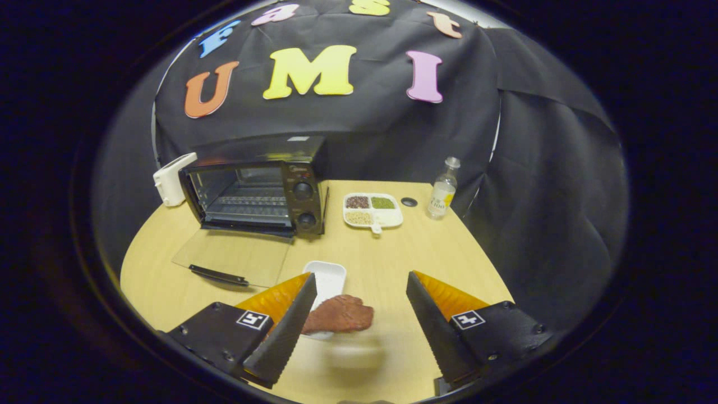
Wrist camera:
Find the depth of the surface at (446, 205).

roughly 449 mm

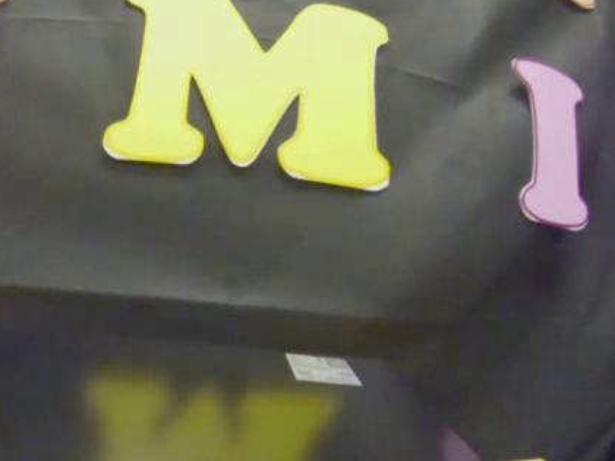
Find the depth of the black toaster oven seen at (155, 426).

roughly 195 mm

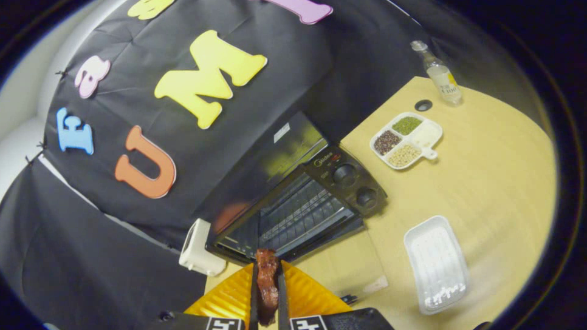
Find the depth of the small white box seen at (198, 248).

roughly 551 mm

